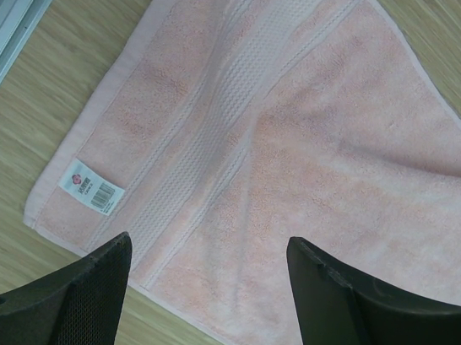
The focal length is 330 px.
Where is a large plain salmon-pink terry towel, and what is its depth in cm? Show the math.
Pixel: (253, 123)
Edges: (208, 333), (393, 24)
Apparent span = sqrt((393 - 208)^2 + (333 - 24)^2) = 360 px
Physical span: about 33.4 cm
Distance = focal length * physical span / apparent span = 330 * 33.4 / 360 = 30.6 cm
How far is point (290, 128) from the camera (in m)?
0.293
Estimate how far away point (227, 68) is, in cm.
27.4
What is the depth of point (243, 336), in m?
0.346
